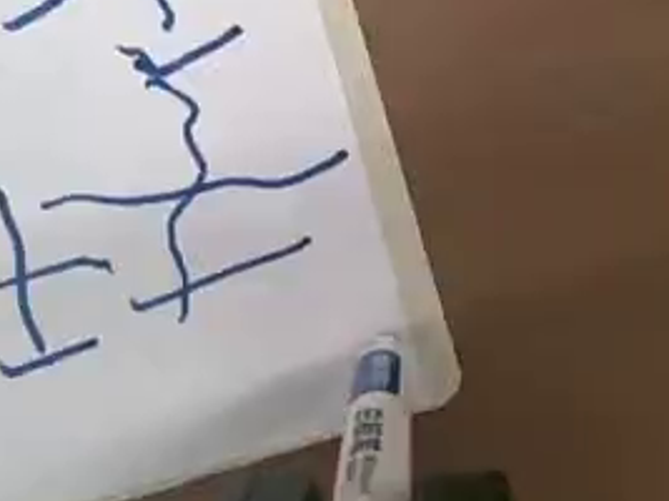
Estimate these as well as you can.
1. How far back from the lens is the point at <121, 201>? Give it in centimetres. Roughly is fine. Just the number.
27
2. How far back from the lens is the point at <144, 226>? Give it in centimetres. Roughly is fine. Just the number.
27
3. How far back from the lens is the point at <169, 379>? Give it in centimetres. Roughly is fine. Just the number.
28
